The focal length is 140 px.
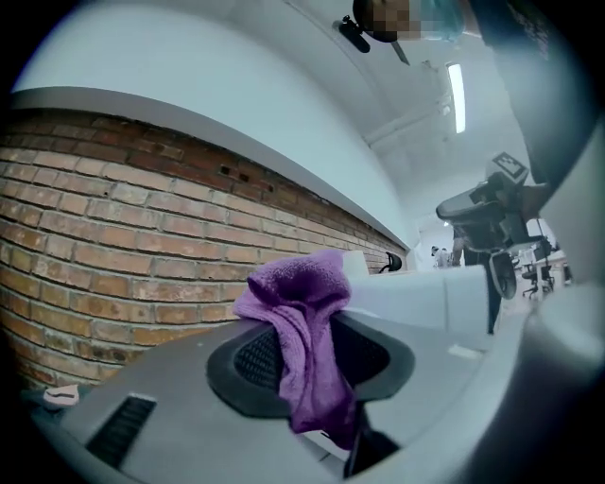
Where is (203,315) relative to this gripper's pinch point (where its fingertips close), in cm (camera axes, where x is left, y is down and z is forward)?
(28.2, 14.9, 20.5)

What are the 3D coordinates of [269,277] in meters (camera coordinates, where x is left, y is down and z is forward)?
(0.023, 0.024, 0.092)

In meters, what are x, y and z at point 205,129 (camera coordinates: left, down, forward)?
(0.304, -0.344, 0.320)

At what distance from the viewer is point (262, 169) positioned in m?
0.56

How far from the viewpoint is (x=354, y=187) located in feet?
2.86

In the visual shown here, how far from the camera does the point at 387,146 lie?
80.86 inches

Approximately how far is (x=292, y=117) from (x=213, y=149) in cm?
41.4

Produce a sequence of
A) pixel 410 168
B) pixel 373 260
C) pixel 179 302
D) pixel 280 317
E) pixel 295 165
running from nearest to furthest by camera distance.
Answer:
1. pixel 280 317
2. pixel 179 302
3. pixel 295 165
4. pixel 373 260
5. pixel 410 168

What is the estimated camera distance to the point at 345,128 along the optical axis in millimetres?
1195

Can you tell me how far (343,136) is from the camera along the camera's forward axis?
3.437 feet

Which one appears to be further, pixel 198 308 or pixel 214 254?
pixel 214 254

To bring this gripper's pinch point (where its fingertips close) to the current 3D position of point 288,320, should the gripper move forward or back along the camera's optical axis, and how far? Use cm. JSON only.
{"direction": "back", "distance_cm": 2.6}

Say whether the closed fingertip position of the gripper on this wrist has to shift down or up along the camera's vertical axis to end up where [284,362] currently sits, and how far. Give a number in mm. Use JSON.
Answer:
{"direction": "down", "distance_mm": 29}

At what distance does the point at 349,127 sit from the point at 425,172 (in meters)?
2.42

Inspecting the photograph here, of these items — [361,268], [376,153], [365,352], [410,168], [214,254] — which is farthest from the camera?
[410,168]

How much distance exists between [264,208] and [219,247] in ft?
0.74

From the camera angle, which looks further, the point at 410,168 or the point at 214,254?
the point at 410,168

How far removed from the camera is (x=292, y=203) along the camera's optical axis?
64.9 centimetres

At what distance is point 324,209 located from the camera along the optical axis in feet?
2.70

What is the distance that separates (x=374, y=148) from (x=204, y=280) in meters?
2.55

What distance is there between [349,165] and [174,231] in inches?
40.91

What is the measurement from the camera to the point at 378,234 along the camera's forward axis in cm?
145.6

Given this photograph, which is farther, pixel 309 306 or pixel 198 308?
pixel 198 308

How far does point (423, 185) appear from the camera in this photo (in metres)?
2.46

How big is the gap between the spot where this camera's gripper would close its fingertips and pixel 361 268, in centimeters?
62.3

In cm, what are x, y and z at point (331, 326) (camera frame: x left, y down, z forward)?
(-1.9, 6.2, 9.4)

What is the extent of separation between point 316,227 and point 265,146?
441 mm
